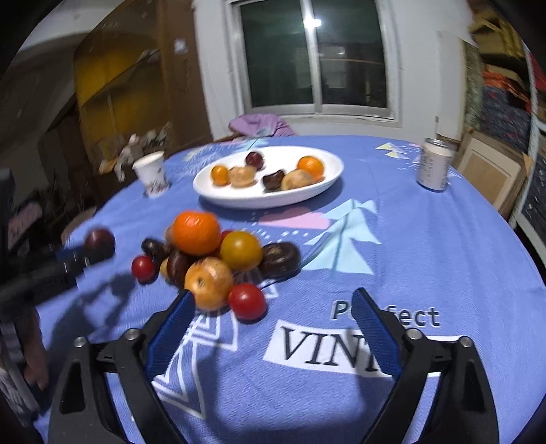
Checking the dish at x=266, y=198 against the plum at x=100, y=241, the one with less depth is the plum.
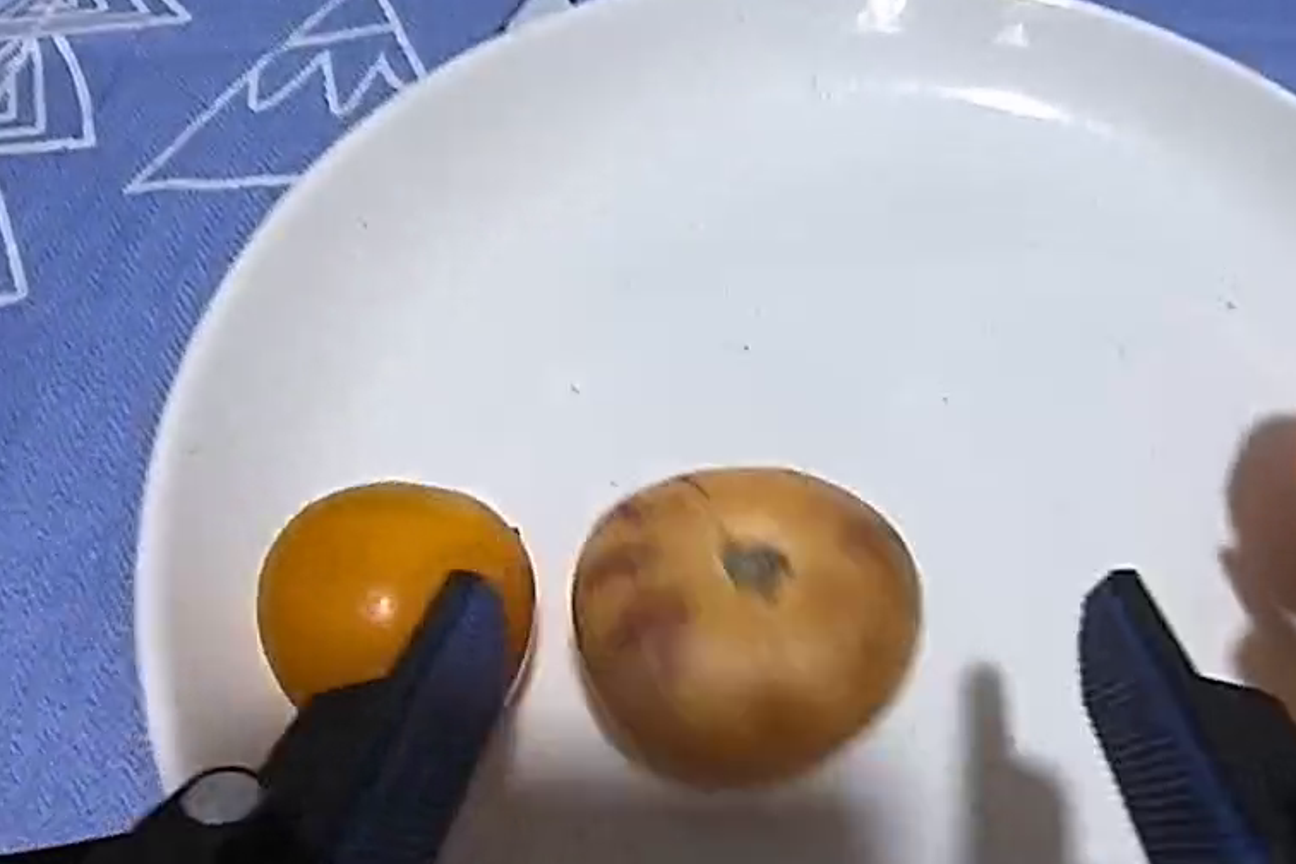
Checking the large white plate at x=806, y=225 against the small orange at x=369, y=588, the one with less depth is the small orange.
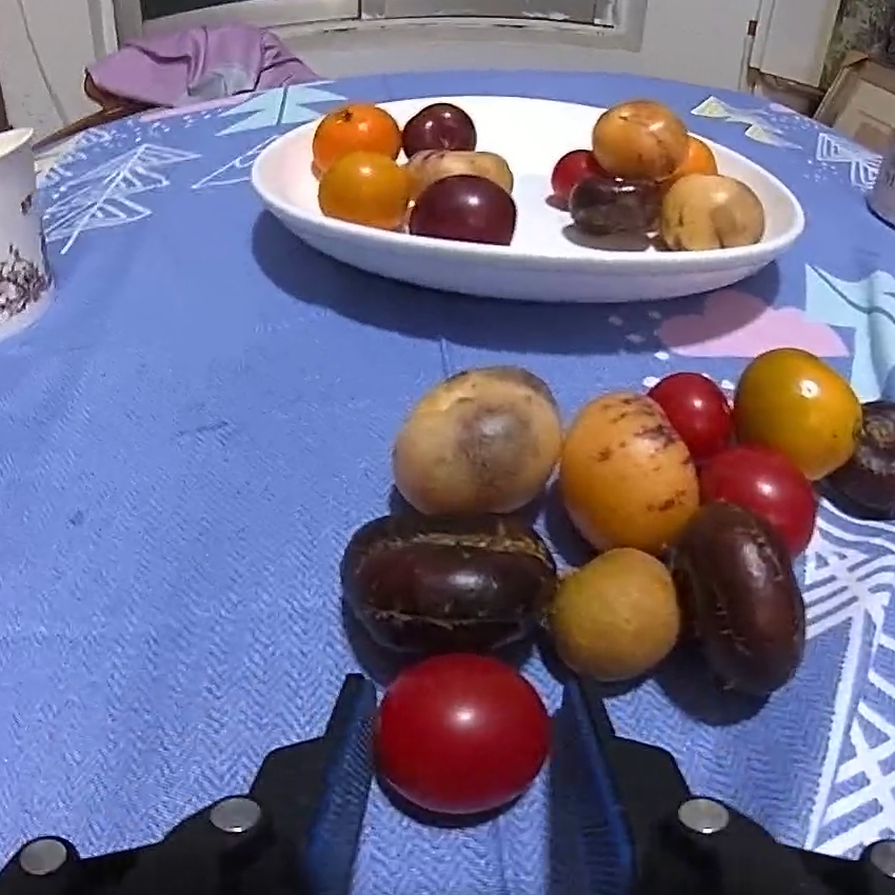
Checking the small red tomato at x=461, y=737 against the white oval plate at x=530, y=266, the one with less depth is the small red tomato.
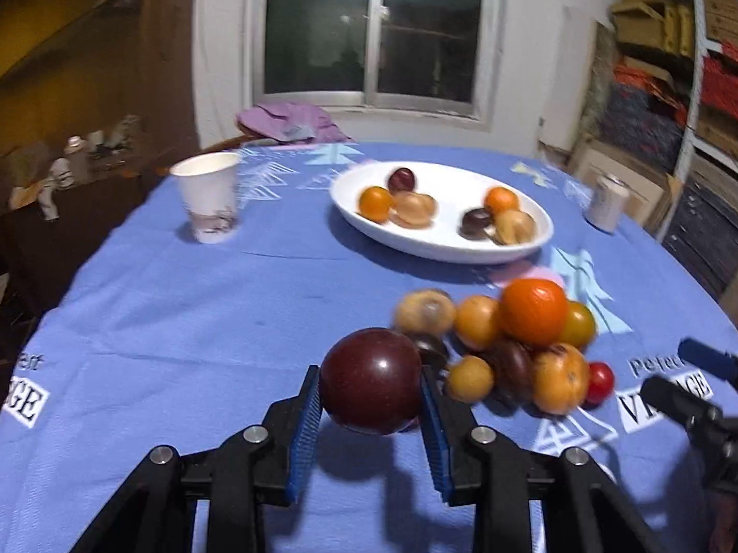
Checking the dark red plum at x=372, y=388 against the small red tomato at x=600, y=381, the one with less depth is the dark red plum.
